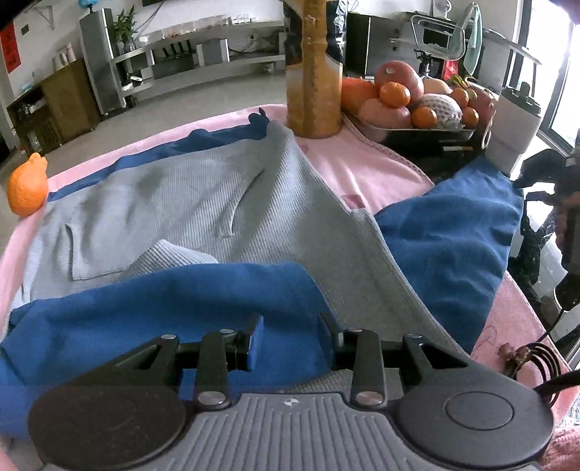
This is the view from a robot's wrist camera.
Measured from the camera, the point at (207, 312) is 185 mm away.
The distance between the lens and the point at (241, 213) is 274 mm.
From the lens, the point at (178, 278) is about 184 mm away.
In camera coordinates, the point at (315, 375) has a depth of 173 mm.
